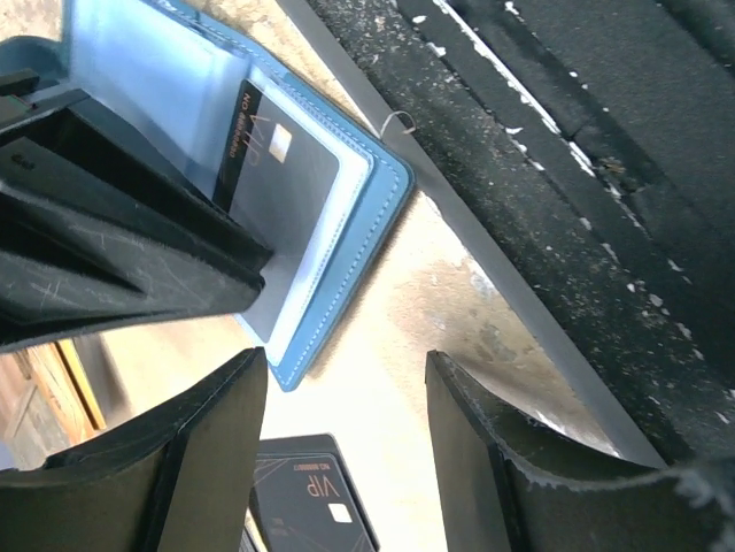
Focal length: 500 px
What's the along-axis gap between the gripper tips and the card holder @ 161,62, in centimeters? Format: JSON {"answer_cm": 10.0}
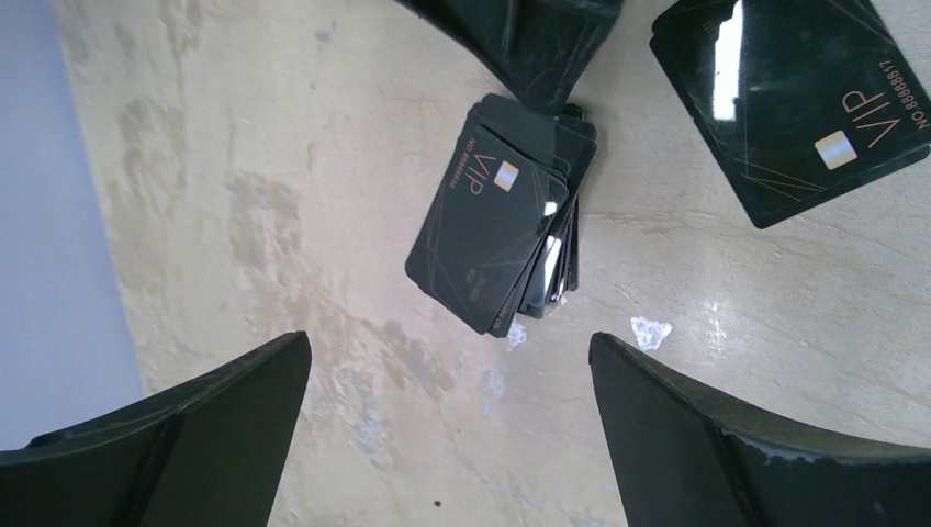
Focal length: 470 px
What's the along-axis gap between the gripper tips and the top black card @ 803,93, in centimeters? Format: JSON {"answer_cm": 7.1}
